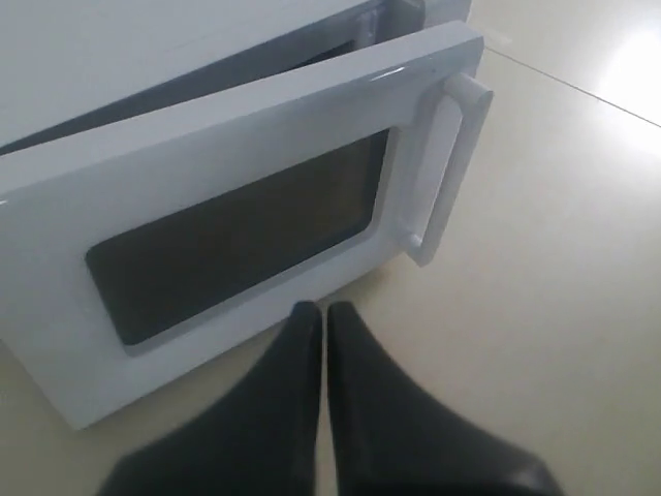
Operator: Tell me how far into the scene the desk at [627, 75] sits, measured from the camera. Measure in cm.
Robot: Somewhere near 85.5 cm.
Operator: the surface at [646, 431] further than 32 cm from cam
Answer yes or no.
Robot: Yes
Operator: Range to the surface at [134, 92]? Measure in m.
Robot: I'd say 0.289 m.
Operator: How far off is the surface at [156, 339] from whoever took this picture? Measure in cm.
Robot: 38.3 cm or so.
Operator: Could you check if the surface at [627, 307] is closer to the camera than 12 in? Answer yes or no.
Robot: No
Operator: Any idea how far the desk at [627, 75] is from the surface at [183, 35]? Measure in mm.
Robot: Around 802 mm.
